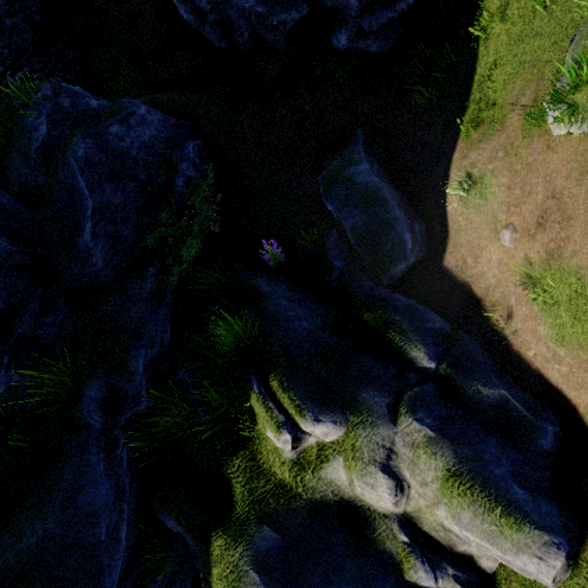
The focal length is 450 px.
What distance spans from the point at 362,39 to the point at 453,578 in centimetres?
962

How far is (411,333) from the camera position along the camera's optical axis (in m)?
6.82

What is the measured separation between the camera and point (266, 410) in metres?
6.10

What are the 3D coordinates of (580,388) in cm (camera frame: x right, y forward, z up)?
(391, 593, -126)

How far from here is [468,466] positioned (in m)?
5.48

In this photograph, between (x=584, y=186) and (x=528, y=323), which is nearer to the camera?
(x=584, y=186)

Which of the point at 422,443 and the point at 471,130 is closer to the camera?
the point at 422,443

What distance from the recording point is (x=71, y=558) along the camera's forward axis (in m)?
6.10

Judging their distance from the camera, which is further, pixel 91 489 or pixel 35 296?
pixel 35 296

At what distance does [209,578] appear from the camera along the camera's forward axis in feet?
18.7

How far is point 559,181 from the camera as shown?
5.47m

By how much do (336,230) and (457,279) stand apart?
8.17ft

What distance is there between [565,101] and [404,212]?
3.36 m

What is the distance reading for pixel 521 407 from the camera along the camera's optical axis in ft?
19.8

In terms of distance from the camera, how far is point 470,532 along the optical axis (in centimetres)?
532

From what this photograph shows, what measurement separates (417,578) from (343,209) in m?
5.67

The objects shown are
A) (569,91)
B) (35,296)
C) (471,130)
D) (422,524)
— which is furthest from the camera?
(35,296)

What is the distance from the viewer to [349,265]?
26.6 feet

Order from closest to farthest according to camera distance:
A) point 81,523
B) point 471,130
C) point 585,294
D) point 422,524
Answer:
1. point 585,294
2. point 422,524
3. point 81,523
4. point 471,130

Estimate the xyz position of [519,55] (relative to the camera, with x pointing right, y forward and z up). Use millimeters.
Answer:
(3531, 6480, 3756)

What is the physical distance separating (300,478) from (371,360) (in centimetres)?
189

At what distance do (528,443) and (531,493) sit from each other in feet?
2.20

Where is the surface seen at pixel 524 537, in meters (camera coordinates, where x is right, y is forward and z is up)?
(2.61, 5.08, -2.72)
